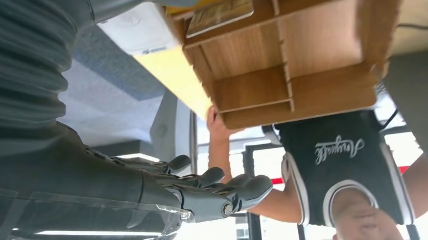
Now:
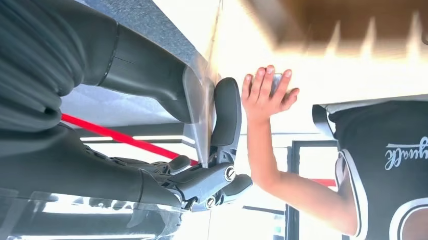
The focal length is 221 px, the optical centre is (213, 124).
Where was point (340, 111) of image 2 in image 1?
[281, 122]
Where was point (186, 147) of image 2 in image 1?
hidden
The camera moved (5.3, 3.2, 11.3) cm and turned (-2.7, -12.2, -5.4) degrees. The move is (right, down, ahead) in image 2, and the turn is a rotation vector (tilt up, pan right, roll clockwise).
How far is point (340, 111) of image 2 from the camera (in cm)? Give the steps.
Same point in image 1: (281, 122)
Lens distortion: small
With the camera's turn undone = (281, 122) rotated by (2.7, 12.2, 5.4) degrees = (337, 120)
Disparity in y = 120 - 111 = 9 px, too small to triangulate
Depth by eye ≈ 79.7 cm
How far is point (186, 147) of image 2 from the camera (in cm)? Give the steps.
Same point in image 1: hidden, so can't triangulate
Depth by eye ≈ 334.6 cm
